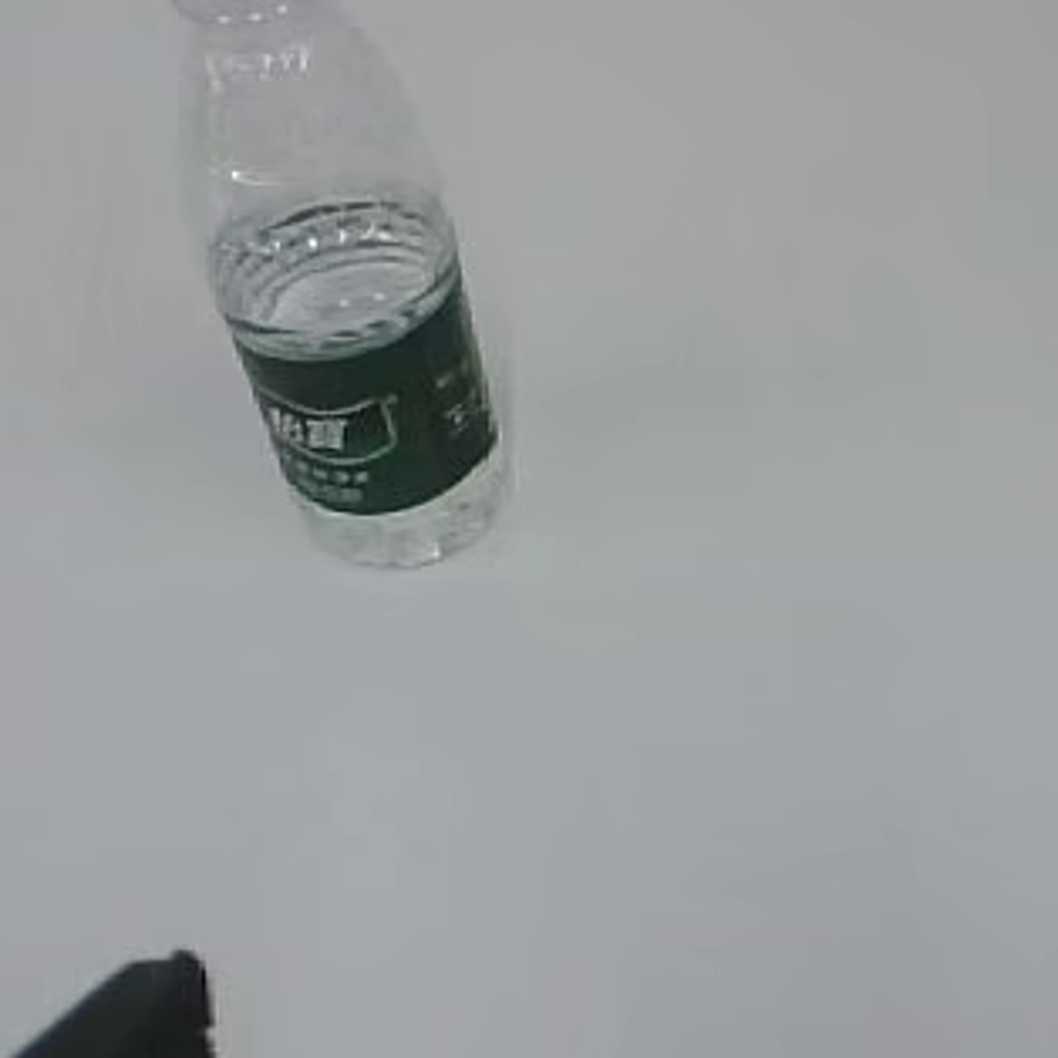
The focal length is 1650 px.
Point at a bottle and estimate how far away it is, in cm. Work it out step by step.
Pixel: (341, 294)
Endpoints: (206, 264), (444, 203)
Size in the image = sqrt((444 - 206)**2 + (264 - 203)**2) = 246 px
Actual size ~ 5.3 cm
Depth = focal length * actual size / size in the image = 1650 * 5.3 / 246 = 35.5 cm
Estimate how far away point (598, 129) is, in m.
0.565
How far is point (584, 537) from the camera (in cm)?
45.4
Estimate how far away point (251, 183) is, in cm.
34.0
